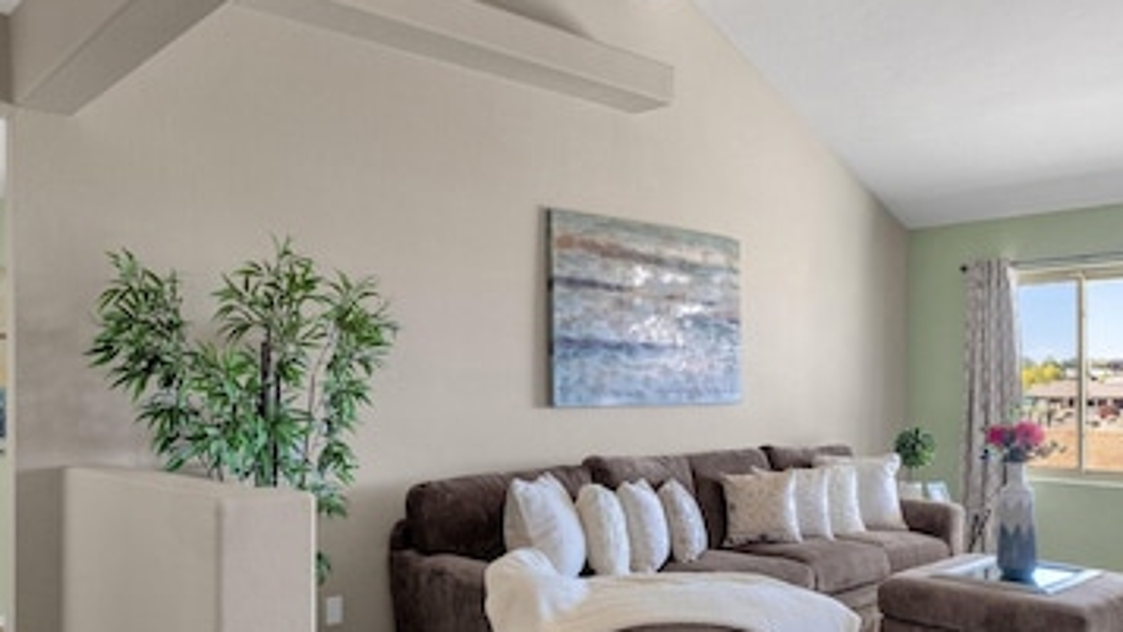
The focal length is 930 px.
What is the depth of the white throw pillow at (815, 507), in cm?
507.8
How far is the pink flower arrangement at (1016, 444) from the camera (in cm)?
420.3
